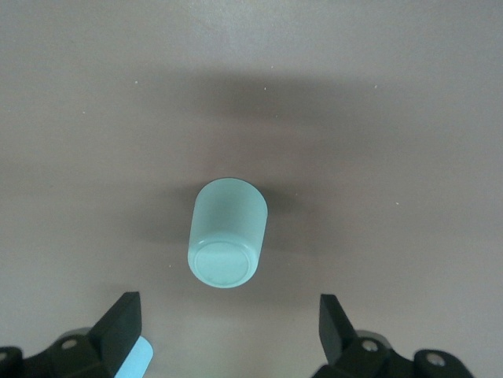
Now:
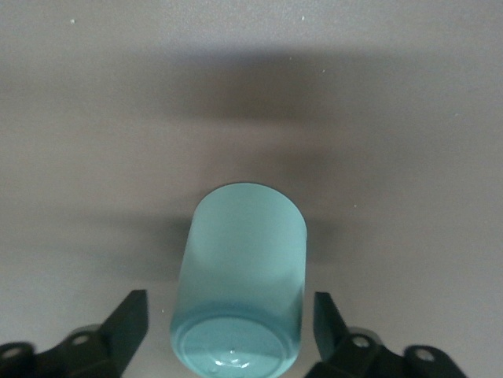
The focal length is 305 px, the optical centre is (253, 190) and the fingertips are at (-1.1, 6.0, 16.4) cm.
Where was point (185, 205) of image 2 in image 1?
[190, 187]
